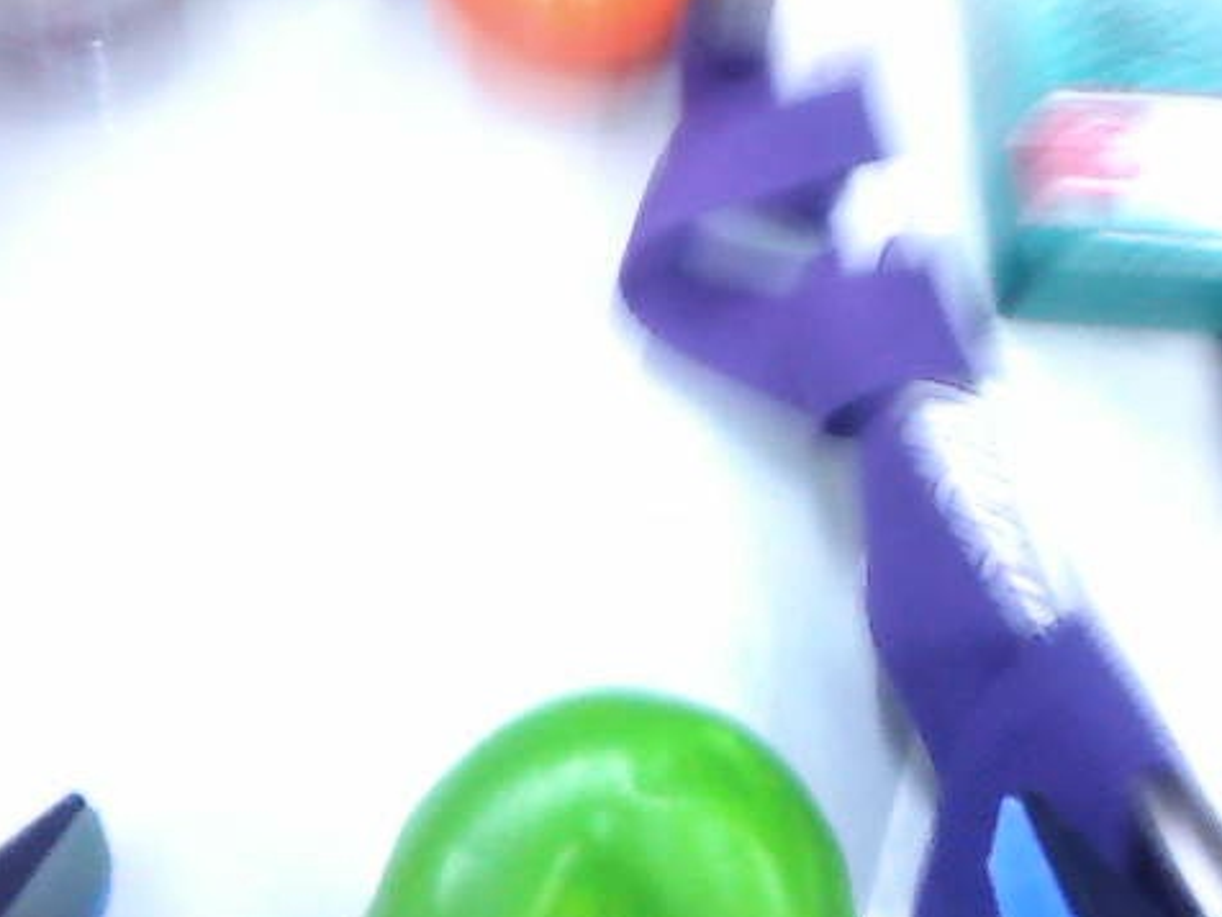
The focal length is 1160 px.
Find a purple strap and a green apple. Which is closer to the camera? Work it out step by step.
Purple strap: pixel (853, 309), depth ≈ 24.7 cm
Green apple: pixel (609, 848), depth ≈ 17.7 cm
Compare the depths: 17.7 < 24.7
Answer: green apple
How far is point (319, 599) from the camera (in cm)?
26.9
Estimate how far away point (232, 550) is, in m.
0.276
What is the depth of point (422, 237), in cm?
33.6
